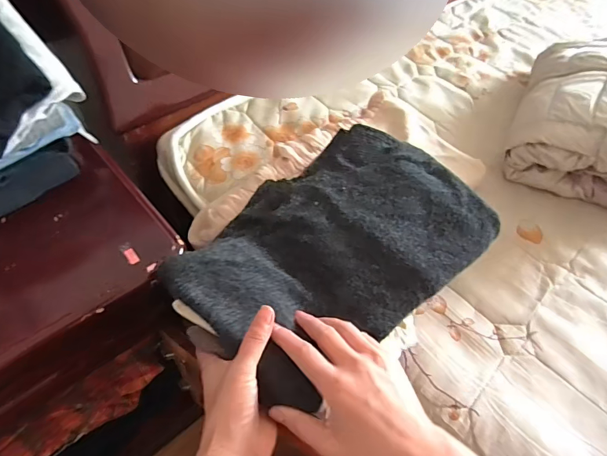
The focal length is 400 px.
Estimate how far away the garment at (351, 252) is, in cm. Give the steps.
Edges: (224, 355), (431, 156)
Physical span ≈ 31.8 cm
Span in pixels = √((431 - 224)² + (355 - 156)²) = 287 px
Depth = focal length × physical span / span in pixels = 400 × 31.8 / 287 = 44.3 cm
